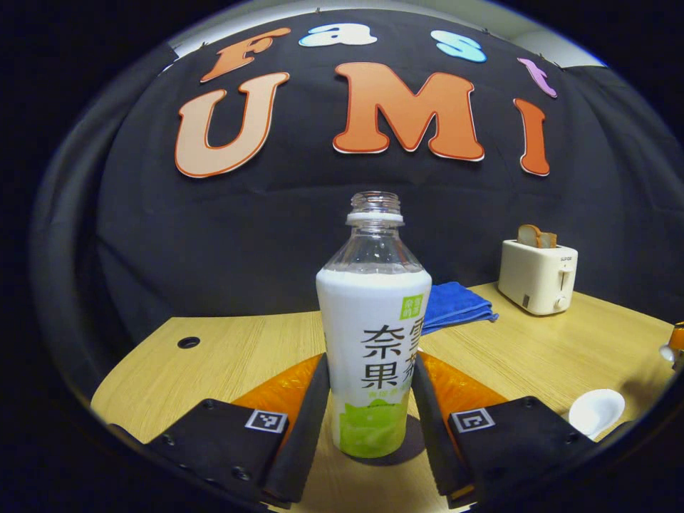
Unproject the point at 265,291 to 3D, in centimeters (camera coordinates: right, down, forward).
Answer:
(-18.2, 9.1, 51.2)

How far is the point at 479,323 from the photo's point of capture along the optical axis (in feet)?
1.211

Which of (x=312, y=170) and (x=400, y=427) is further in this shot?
(x=312, y=170)

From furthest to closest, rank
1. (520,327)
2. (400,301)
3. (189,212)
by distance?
(189,212), (520,327), (400,301)

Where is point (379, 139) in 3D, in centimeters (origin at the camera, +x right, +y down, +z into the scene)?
(7.7, -30.4, 45.1)

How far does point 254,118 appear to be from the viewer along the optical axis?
40.9cm

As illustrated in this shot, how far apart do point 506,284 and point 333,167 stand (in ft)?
1.736

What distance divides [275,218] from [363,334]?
17.12 inches

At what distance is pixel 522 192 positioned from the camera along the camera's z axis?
52.2cm

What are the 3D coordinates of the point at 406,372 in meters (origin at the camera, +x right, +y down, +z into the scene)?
(0.035, 0.076, 0.111)

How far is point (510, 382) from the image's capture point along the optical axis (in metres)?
0.197

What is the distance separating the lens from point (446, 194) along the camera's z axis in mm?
508

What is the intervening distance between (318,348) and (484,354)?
0.283 meters

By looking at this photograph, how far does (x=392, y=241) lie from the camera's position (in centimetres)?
11.6

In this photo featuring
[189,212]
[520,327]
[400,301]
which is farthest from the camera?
[189,212]

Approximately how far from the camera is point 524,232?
0.426 meters

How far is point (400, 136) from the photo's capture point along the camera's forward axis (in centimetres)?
45.6

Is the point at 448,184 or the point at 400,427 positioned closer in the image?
the point at 400,427

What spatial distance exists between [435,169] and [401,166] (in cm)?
9.3

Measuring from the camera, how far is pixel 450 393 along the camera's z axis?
3.23 inches

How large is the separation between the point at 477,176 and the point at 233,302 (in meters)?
0.738

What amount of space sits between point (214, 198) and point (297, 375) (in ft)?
1.607

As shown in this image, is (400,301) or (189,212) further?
(189,212)
